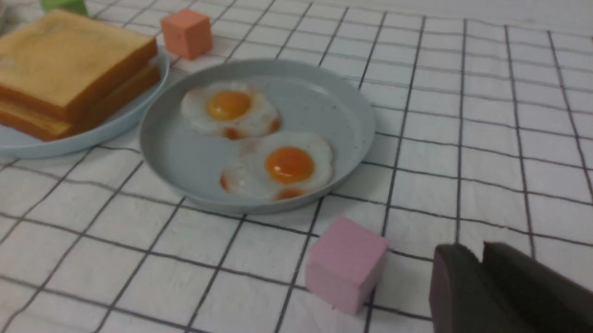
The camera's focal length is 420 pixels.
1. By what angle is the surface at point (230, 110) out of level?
14°
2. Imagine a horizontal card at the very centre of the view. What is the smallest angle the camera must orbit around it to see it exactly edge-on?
44°
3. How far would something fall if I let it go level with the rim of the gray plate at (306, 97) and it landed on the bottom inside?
14 mm
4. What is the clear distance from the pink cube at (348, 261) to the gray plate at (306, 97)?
41 mm
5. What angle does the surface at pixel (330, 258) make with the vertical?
86°
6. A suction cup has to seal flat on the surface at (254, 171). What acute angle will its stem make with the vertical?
8°
